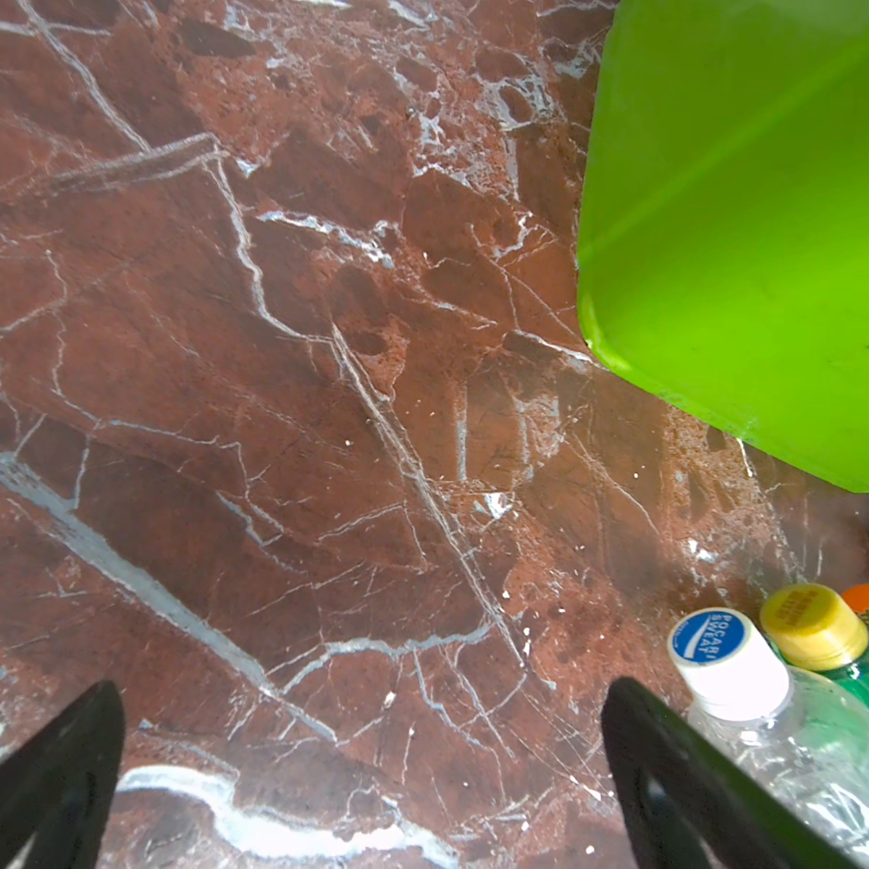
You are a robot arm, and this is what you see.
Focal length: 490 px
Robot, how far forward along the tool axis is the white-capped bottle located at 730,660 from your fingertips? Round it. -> The white-capped bottle located at 730,660 is 5 cm ahead.
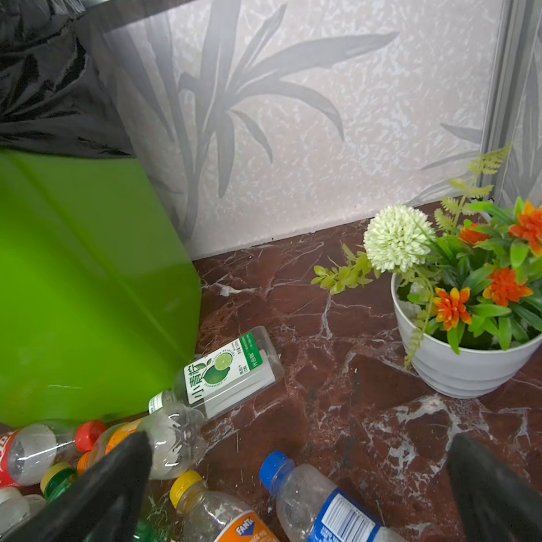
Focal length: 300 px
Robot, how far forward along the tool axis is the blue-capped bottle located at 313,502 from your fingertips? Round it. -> The blue-capped bottle located at 313,502 is 8 cm ahead.
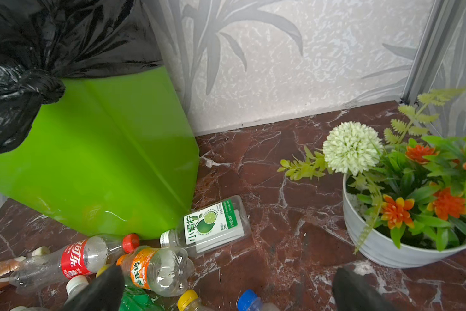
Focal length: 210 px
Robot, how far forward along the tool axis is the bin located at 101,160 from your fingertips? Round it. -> The bin located at 101,160 is 16 cm ahead.
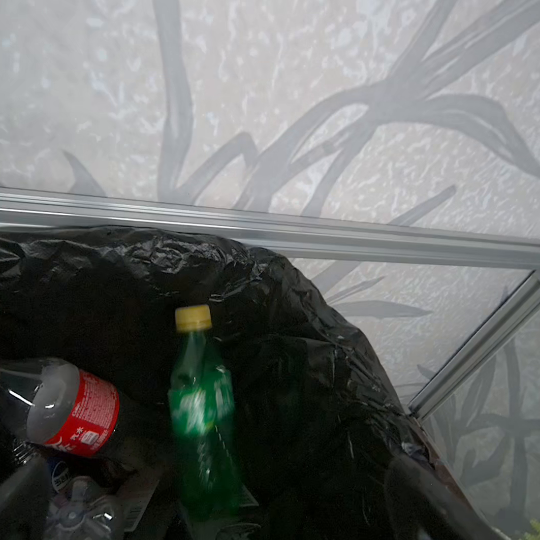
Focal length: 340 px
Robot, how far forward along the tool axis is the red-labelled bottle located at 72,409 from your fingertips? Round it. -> The red-labelled bottle located at 72,409 is 14 cm ahead.
